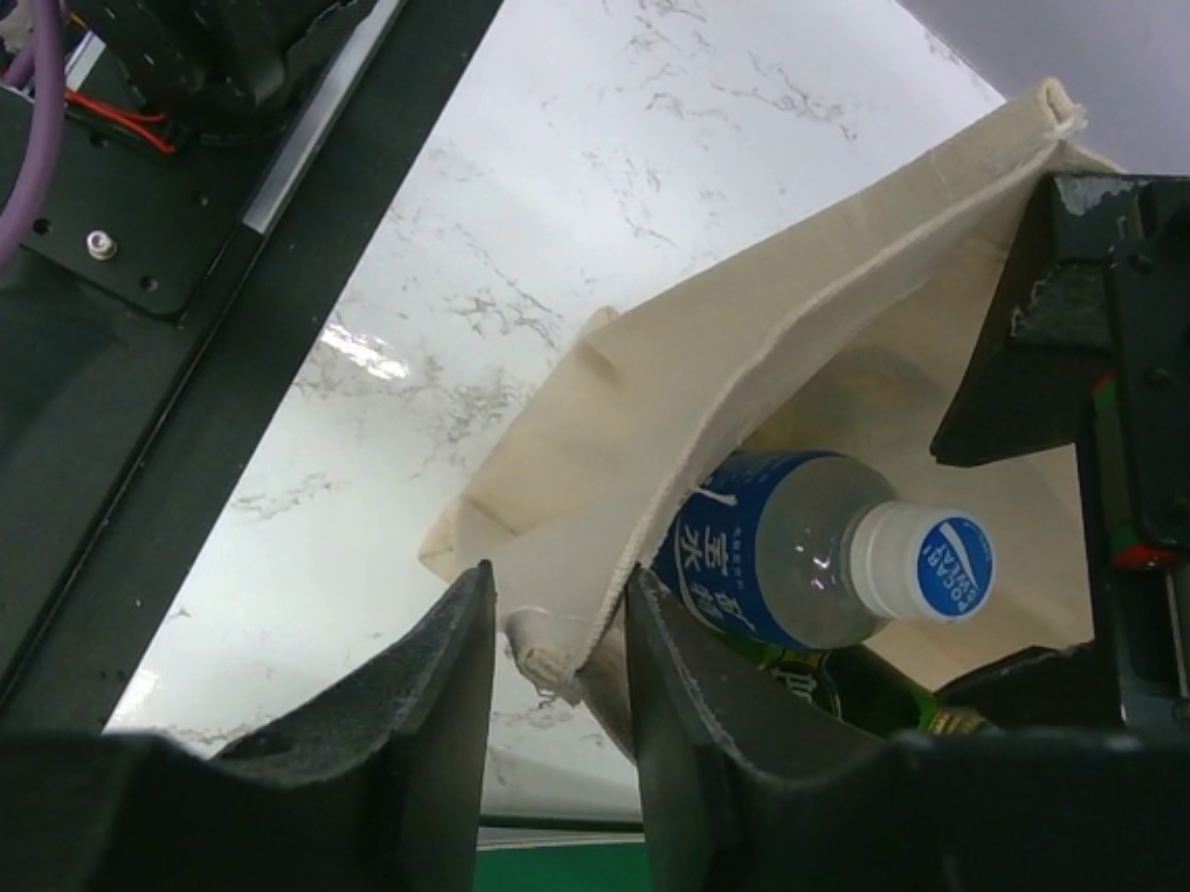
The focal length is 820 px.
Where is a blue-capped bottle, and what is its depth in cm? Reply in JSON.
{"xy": [795, 549], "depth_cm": 22.7}
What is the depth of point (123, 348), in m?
0.318
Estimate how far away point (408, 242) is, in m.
0.362
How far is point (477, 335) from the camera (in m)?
0.372
